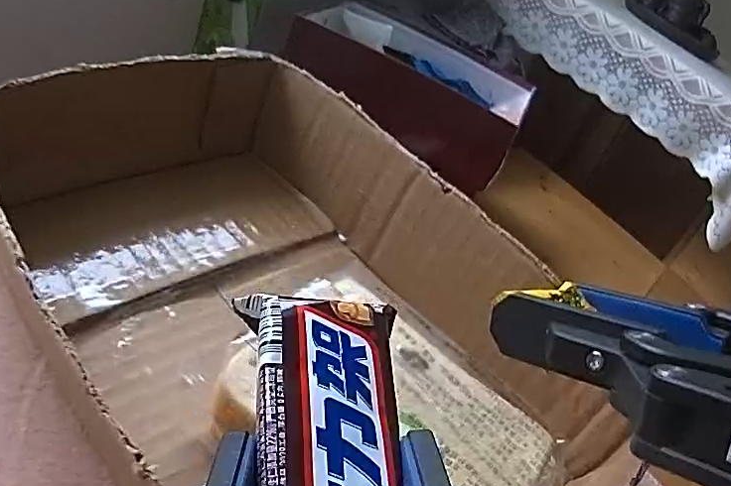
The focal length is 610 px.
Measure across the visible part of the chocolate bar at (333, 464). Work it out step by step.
Actual size ≈ 2.7 cm
Opposite edges: (260, 467), (400, 462)
Size in pixels = √((400 − 260)² + (467 − 462)²) = 140 px
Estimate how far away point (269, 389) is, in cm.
11.9
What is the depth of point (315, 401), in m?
0.116
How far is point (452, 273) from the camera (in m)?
0.267
